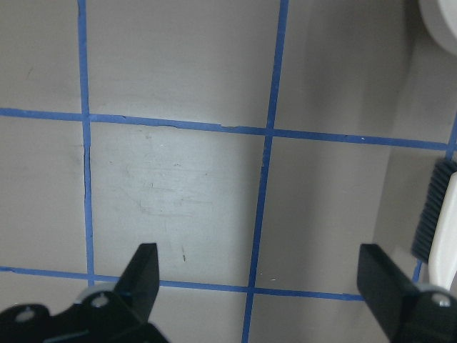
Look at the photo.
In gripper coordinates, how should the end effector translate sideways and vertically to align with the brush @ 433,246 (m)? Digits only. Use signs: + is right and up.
(0.237, -0.111)
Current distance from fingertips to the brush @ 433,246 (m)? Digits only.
0.363
